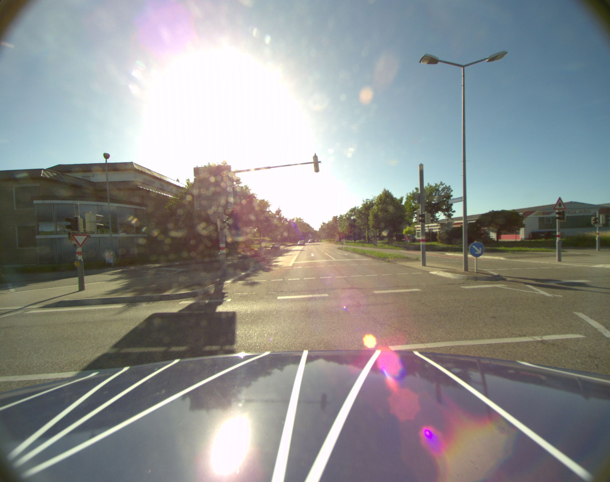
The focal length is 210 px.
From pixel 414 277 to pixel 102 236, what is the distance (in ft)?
92.9

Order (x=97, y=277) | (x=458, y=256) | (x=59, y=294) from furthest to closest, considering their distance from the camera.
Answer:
(x=458, y=256)
(x=97, y=277)
(x=59, y=294)

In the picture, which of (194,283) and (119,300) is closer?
(119,300)

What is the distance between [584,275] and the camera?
8.57m

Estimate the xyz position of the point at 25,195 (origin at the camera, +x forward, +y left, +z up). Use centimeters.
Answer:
(2057, 2700, 463)

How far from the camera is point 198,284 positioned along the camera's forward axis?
366 inches

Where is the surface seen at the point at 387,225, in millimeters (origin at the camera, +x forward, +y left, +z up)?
(34478, -12992, 2920)

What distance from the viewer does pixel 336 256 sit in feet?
70.4

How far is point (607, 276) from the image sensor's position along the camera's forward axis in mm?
8240

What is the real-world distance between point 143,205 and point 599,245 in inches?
1917

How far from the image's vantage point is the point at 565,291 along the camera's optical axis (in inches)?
251

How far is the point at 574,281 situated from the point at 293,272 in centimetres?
1114

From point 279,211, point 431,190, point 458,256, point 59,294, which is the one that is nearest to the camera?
point 59,294

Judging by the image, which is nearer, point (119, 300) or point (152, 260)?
point (119, 300)

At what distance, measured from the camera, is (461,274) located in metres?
8.86

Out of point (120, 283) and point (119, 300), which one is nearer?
point (119, 300)

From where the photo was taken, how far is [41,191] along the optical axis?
67.1 feet

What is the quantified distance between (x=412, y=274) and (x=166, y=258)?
21551mm

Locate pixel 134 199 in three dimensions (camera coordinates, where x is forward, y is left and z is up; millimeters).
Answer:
(25431, 20380, 5169)

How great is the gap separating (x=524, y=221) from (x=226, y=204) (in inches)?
1700

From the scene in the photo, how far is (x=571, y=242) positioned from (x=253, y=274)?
107ft

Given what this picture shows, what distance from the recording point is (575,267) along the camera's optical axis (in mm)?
10632

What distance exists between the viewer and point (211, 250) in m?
29.5
